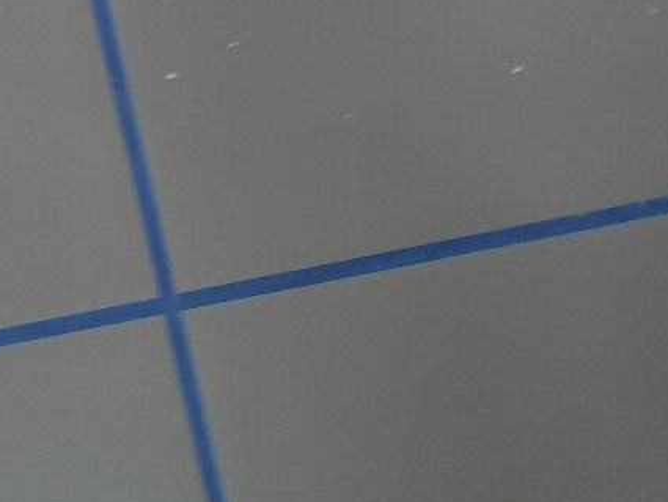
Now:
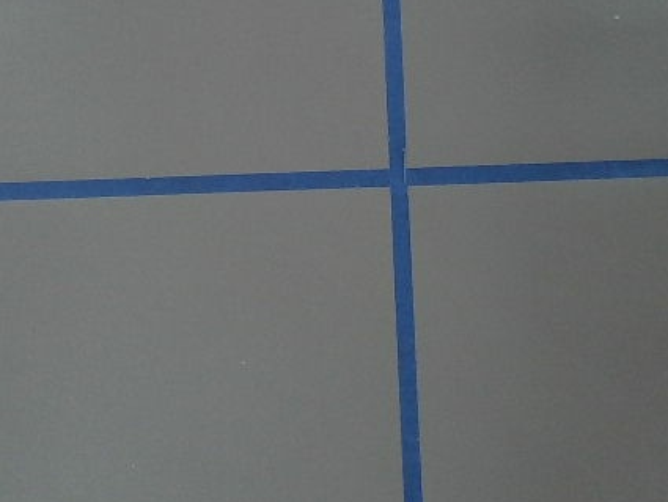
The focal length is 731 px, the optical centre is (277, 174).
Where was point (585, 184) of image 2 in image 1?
[346, 280]
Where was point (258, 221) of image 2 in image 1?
[43, 371]
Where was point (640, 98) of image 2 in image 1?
[384, 187]
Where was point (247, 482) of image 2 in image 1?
out of view
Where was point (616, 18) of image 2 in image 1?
[349, 113]
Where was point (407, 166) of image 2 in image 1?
[178, 291]
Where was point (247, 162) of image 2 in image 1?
[23, 317]
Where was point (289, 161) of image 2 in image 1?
[63, 308]
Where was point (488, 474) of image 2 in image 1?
out of view
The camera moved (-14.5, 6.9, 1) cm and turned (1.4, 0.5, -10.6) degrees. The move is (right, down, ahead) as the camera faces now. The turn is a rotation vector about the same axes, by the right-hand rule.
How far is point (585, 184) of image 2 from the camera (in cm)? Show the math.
In image 1: (346, 280)
Lens distortion: small
With the camera's turn undone = (346, 280) rotated by (-1.4, -0.5, 10.6) degrees = (317, 308)
Shift in x = 317 - 585 = -268 px
Pixels from centre = 317 - 277 = 40 px
Depth = (focal length · move right - pixels from centre · move ahead) / shift = (731 · (-14.5) - 40 · 1) / (-268) = (-10599.5 - 40) / (-268) = -10639.5 / (-268) = 39.7 cm
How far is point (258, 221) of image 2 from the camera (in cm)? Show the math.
In image 1: (43, 371)
Lens distortion: small
With the camera's turn undone = (43, 371) rotated by (-1.4, -0.5, 10.6) degrees = (0, 343)
Shift in x = 0 - 258 = -258 px
Pixels from centre = 0 - 277 = -277 px
Depth = (focal length · move right - pixels from centre · move ahead) / shift = (731 · (-14.5) - (-277) · 1) / (-258) = (-10599.5 - (-277)) / (-258) = -10322.5 / (-258) = 40.0 cm
